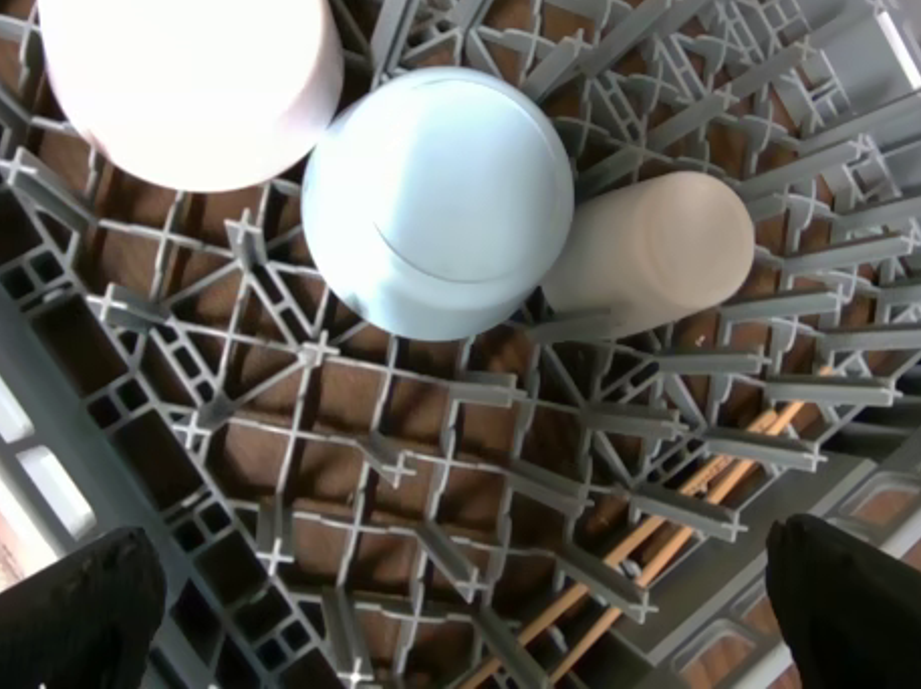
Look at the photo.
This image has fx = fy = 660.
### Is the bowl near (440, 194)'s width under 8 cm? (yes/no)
no

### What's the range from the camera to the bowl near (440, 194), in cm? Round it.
25

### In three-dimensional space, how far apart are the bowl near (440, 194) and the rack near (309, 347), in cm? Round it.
11

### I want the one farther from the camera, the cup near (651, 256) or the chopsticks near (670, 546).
chopsticks

